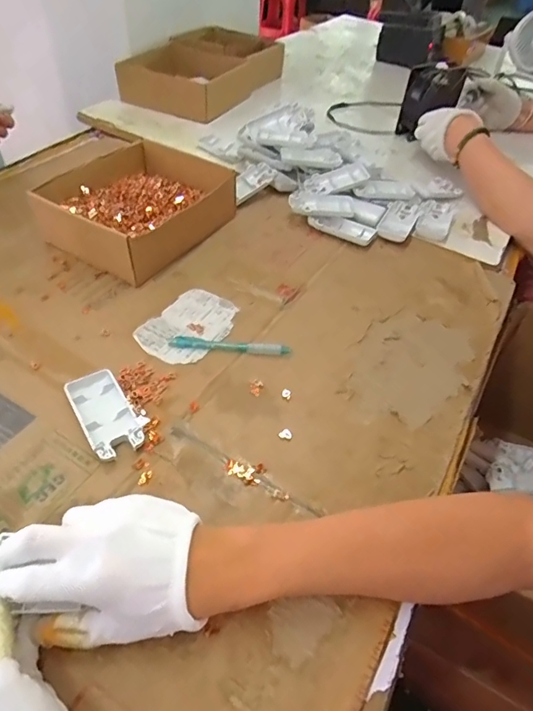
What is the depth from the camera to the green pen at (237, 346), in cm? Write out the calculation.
Edges: (168, 341), (290, 351)
True span across the line of sight ≈ 13.4 cm
Span in the image = sqrt((290 - 168)^2 + (351 - 341)^2) = 122 px
Focal length ≈ 470 px
Depth = focal length * true span / span in the image = 470 * 13.4 / 122 = 51.6 cm
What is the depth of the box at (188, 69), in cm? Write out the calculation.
Edges: (136, 105), (275, 41)
True span across the line of sight ≈ 33.1 cm
Span in the image = sqrt((275 - 136)^2 + (105 - 41)^2) = 153 px
Depth = focal length * true span / span in the image = 470 * 33.1 / 153 = 101.7 cm
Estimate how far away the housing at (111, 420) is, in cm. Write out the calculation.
Edges: (97, 371), (134, 449)
True span across the line of sight ≈ 8.1 cm
Span in the image = sqrt((134 - 97)^2 + (449 - 371)^2) = 86 px
Depth = focal length * true span / span in the image = 470 * 8.1 / 86 = 44.3 cm
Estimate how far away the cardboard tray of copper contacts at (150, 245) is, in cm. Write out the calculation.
Edges: (59, 249), (232, 170)
True span across the line of sight ≈ 26.1 cm
Span in the image = sqrt((232 - 59)^2 + (249 - 170)^2) = 190 px
Depth = focal length * true span / span in the image = 470 * 26.1 / 190 = 64.6 cm
